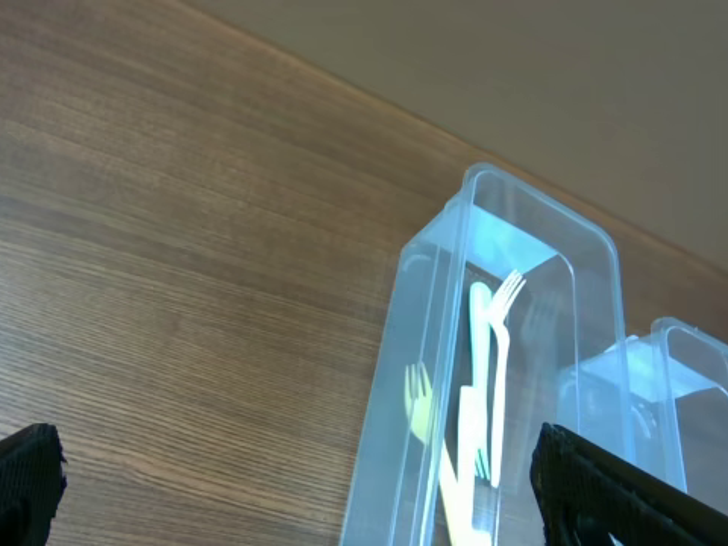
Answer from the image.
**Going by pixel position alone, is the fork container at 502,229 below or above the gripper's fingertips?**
Above

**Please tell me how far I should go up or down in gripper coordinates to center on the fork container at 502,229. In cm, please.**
Down: 6.1cm

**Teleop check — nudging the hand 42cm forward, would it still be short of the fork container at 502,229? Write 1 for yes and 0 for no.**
0

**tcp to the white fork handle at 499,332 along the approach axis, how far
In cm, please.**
26.7cm

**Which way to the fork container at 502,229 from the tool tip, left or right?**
Right

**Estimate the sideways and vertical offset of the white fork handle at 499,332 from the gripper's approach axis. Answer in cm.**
Right: 16.2cm / down: 14.5cm

